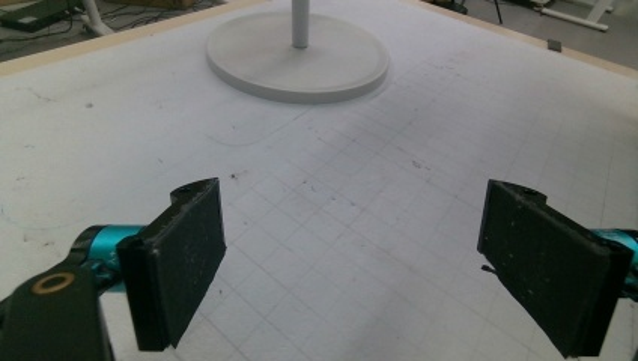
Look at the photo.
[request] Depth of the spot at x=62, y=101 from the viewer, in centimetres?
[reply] 28.0
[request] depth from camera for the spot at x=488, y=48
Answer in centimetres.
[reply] 45.9
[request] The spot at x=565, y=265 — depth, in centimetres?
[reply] 6.6
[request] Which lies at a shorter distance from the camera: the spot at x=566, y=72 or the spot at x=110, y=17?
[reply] spot at x=566, y=72
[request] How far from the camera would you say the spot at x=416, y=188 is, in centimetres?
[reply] 24.9
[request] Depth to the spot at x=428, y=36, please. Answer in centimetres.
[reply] 46.9
